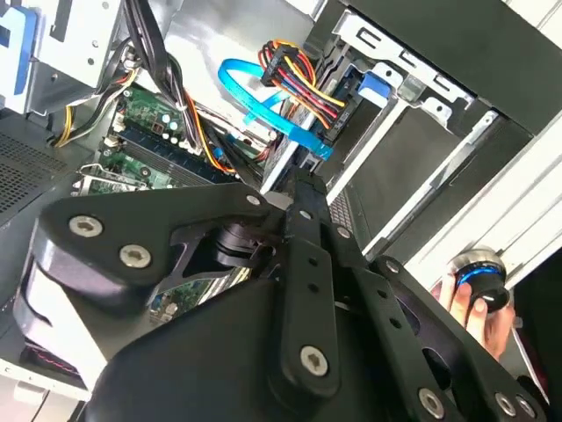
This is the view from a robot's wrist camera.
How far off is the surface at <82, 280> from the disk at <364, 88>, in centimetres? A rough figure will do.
16 centimeters
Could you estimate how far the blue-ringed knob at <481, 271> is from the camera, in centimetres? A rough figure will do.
41 centimeters
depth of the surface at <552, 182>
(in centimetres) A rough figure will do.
38 centimeters
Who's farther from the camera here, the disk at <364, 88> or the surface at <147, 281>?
the disk at <364, 88>
